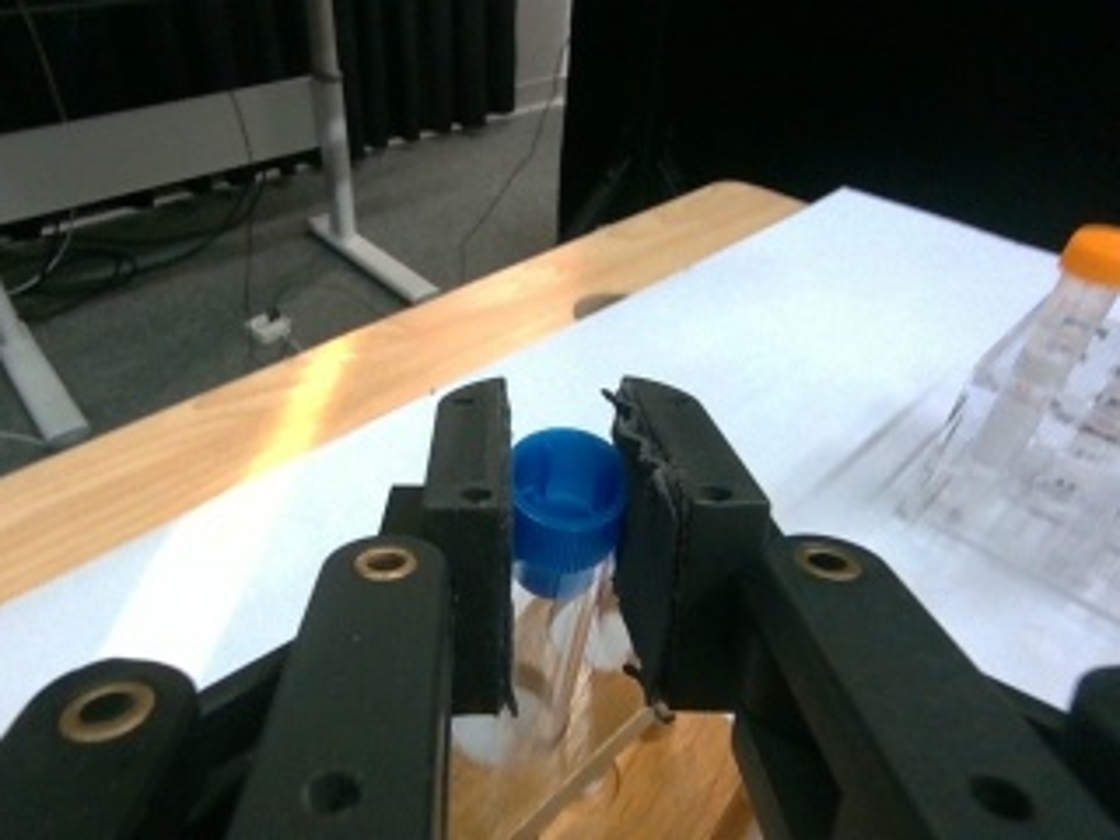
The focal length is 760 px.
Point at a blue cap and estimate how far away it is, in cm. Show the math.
Location: (568, 530)
Endpoints: (568, 428), (568, 596)
Apparent size = 596 - 428 = 168 px
Actual size: about 2.1 cm
Depth = focal length * actual size / apparent size = 760 * 2.1 / 168 = 9.5 cm
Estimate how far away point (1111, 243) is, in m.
0.228
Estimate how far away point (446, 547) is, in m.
0.077
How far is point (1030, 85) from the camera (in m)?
0.853
